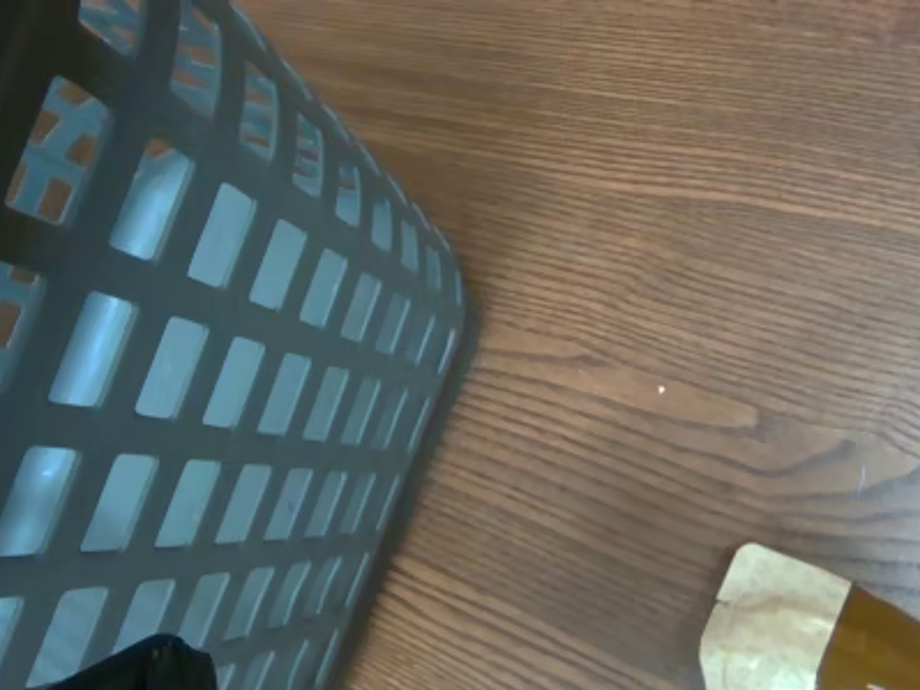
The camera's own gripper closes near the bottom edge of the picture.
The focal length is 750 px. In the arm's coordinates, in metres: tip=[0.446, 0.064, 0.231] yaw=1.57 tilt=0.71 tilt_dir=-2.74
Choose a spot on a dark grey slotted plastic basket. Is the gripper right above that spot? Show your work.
Dark grey slotted plastic basket: pixel (153, 331)
Spot straight below the gripper: (731, 598)
Offset right in the image ≈ -0.113 m
Offset up in the image ≈ 0.067 m
Image right, in the arm's axes = (cos(yaw), sin(yaw)) = (cos(1.57), sin(1.57)) = (0.001, 1.000)
Image up, in the arm's axes = (-sin(yaw), cos(yaw)) = (-1.000, 0.001)
Move = offset right · image right + offset up · image up = -0.113 · (0.001, 1.000) + 0.067 · (-1.000, 0.001) = (-0.067, -0.113) m
Goal = tip + move = (0.446, 0.064) + (-0.067, -0.113) = (0.379, -0.049) m
Distance to move = √((-0.067)² + (-0.113)²) = 0.131 m
Lined up (within 0.02 m)? 0.131 ≥ 0.02, so no
